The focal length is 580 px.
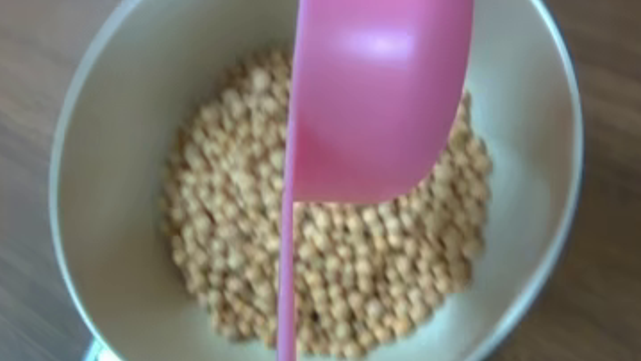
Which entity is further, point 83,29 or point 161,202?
point 83,29

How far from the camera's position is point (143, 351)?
0.180 m

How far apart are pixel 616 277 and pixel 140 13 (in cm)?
21.0

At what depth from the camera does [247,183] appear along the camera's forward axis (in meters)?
0.216

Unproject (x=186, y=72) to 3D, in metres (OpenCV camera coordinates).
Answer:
(-0.054, -0.043, 0.234)

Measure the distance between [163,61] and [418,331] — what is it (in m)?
0.139

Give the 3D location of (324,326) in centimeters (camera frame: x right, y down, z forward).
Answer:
(0.1, 5.3, 21.0)

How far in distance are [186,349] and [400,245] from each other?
0.276ft

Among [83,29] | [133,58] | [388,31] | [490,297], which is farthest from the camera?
[83,29]

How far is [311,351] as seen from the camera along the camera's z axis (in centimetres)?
20.8

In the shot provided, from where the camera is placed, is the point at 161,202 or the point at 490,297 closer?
the point at 490,297

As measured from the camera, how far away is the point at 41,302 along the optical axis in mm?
306

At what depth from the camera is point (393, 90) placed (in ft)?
0.322

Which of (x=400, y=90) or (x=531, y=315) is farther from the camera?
(x=531, y=315)

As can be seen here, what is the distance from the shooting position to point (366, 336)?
207 mm

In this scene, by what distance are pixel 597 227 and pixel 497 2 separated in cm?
11.4

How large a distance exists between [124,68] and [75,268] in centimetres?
7.7

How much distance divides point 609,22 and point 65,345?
307mm

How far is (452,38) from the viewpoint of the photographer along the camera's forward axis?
9.8cm

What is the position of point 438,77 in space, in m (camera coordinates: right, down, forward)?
(0.020, -0.017, 0.099)

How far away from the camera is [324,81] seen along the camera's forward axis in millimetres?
97

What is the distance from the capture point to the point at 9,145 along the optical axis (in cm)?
34.4

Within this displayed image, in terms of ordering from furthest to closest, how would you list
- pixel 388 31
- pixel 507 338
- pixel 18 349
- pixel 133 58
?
pixel 18 349 → pixel 507 338 → pixel 133 58 → pixel 388 31
